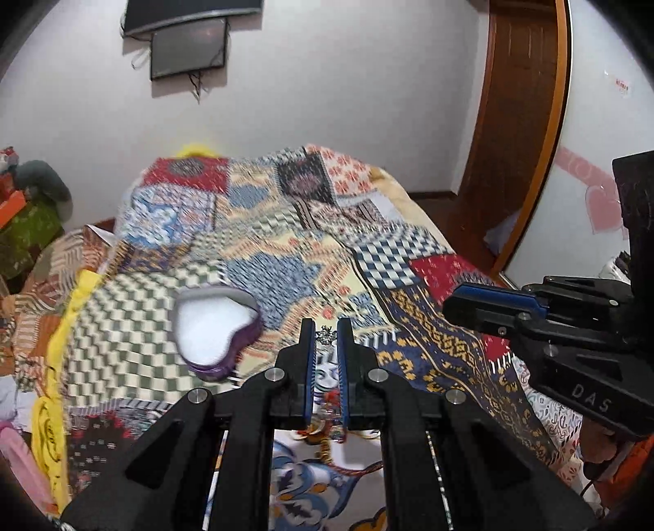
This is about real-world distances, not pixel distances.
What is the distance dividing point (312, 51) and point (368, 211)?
1121 millimetres

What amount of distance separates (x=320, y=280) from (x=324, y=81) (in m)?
1.366

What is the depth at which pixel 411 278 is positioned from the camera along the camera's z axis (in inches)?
13.17

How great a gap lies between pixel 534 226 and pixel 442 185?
4.108 feet

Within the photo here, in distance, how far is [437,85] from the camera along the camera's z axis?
1363mm

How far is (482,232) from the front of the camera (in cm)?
169.8

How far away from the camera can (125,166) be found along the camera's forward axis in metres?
0.988

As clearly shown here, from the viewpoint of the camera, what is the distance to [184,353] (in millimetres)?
199

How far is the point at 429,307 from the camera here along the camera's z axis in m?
0.299

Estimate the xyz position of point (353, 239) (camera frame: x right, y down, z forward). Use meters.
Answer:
(0.040, -0.037, 0.393)

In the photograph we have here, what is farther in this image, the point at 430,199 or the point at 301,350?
the point at 430,199

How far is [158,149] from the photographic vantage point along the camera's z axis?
103.8 cm

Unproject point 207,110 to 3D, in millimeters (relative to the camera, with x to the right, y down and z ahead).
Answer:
(-634, -805, 1033)

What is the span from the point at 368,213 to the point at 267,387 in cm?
57.9

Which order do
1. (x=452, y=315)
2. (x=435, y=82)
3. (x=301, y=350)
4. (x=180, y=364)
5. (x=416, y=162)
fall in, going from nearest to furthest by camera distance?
(x=301, y=350), (x=452, y=315), (x=180, y=364), (x=435, y=82), (x=416, y=162)

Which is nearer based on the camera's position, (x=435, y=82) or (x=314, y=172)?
(x=314, y=172)

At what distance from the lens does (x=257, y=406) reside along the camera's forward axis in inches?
2.49

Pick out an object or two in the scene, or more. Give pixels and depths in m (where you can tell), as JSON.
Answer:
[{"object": "purple heart-shaped box", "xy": [215, 327], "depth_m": 0.233}, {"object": "wooden door", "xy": [515, 123], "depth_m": 1.225}, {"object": "patchwork quilt", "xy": [409, 262], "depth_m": 0.366}, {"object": "wall screen", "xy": [188, 45]}, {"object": "small silver sparkly jewel", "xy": [326, 336], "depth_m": 0.226}]
